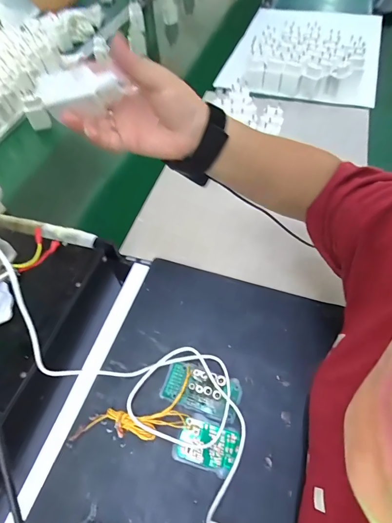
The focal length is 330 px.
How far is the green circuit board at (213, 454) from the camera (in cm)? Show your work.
Opposite edges: (179, 436), (236, 454)
Actual size ≈ 6.1 cm
Size in pixels = √((236 - 179)² + (454 - 436)²) = 60 px
Distance from the camera = focal length × actual size / size in pixels = 330 × 6.1 / 60 = 33.5 cm
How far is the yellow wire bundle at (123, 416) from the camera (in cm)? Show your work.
Opposite edges: (68, 440), (190, 377)
Actual size ≈ 14.4 cm
Size in pixels = √((190 - 68)² + (440 - 377)²) = 137 px
Distance from the camera = focal length × actual size / size in pixels = 330 × 14.4 / 137 = 34.7 cm
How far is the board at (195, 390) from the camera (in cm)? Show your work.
Opposite edges: (165, 376), (239, 404)
Actual size ≈ 8.6 cm
Size in pixels = √((239 - 165)² + (404 - 376)²) = 79 px
Distance from the camera = focal length × actual size / size in pixels = 330 × 8.6 / 79 = 35.9 cm
